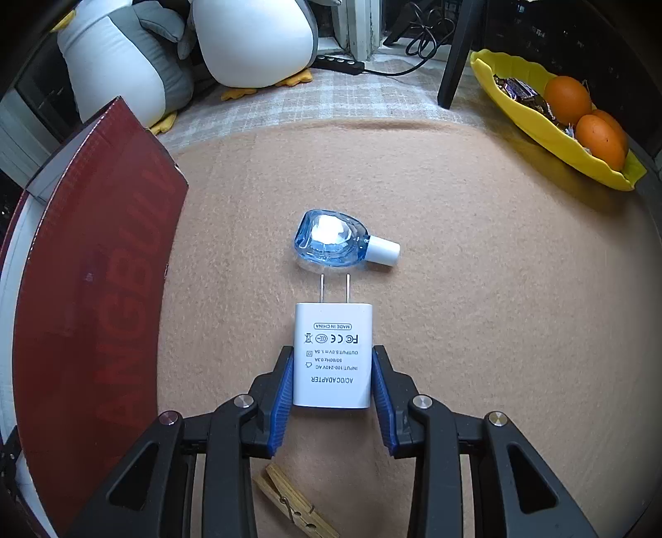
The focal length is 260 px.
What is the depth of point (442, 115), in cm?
18.0
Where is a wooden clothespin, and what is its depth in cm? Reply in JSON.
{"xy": [272, 481], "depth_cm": 10.4}
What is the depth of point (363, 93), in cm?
19.6
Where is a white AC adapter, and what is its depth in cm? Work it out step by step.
Pixel: (332, 333)
Endpoints: (294, 340), (372, 341)
Apparent span = √((372 - 294)² + (341 - 340)²) = 78 px
Real span ≈ 3.3 cm
Depth = focal length × real span / apparent span = 260 × 3.3 / 78 = 11.0 cm
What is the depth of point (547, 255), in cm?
13.4
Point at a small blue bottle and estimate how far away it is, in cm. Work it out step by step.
Pixel: (329, 238)
Endpoints: (298, 229), (397, 257)
Apparent span = √((397 - 298)² + (257 - 229)²) = 103 px
Real span ≈ 5.5 cm
Depth = focal length × real span / apparent span = 260 × 5.5 / 103 = 13.9 cm
